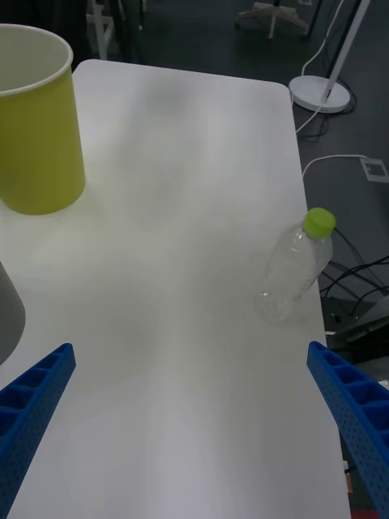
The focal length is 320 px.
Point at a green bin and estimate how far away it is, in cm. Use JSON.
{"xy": [36, 122], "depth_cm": 42.8}
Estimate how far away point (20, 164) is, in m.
0.468
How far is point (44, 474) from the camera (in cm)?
35.3
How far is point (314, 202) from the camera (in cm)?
170.1
